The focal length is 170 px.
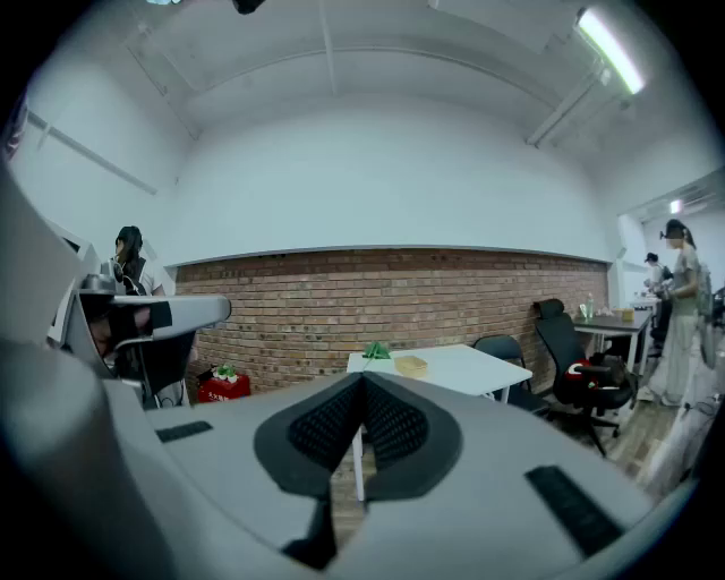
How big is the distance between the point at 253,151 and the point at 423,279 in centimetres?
168.0

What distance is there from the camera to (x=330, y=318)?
3.599 feet

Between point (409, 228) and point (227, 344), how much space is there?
156.4cm

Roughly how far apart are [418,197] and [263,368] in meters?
1.603

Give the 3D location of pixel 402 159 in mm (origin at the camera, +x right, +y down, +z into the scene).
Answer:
(288, -921, 1029)

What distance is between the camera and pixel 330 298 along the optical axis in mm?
1107

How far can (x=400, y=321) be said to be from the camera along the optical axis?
1093 mm

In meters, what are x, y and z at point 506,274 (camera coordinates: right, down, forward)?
(1.143, -0.108, 1.111)

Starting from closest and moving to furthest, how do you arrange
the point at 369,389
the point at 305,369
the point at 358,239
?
the point at 369,389 < the point at 358,239 < the point at 305,369

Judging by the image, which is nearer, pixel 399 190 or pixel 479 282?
pixel 399 190

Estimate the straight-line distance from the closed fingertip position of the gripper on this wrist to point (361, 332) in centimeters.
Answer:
101.0

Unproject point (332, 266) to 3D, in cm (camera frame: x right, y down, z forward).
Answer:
(-19.9, -14.4, 112.2)

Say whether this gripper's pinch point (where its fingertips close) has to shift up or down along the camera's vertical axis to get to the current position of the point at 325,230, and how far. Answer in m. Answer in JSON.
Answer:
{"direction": "up", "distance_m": 0.404}

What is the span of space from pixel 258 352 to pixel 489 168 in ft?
7.587

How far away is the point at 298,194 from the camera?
100.6 centimetres

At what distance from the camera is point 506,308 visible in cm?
109.3

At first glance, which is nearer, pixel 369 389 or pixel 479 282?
pixel 369 389

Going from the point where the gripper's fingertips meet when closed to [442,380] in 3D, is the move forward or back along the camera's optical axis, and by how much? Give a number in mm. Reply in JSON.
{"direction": "forward", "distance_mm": 525}

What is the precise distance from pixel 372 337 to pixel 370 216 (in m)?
0.761

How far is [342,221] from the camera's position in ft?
3.268

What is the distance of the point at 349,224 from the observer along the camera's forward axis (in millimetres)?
995

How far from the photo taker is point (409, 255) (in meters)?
1.124

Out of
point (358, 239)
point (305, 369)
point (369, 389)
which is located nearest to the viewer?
point (369, 389)

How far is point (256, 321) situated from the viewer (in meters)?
1.097

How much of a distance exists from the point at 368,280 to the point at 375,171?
74.4 cm

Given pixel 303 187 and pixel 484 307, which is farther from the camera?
pixel 484 307

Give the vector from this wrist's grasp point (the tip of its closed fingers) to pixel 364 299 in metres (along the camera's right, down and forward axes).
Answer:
(0.019, 0.020, 0.999)
